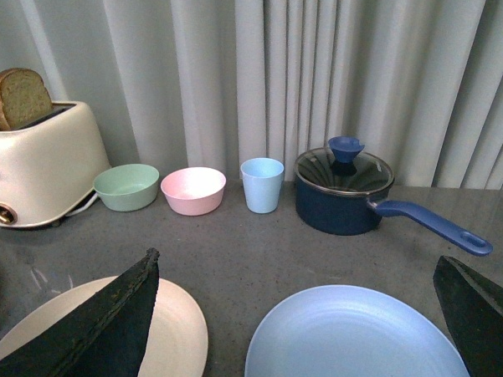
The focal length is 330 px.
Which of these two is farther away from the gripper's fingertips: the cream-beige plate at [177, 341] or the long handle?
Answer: The long handle
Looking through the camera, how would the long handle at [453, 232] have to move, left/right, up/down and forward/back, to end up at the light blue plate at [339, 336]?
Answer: Left: 15.0 centimetres, down: 11.5 centimetres and back: 3.2 centimetres
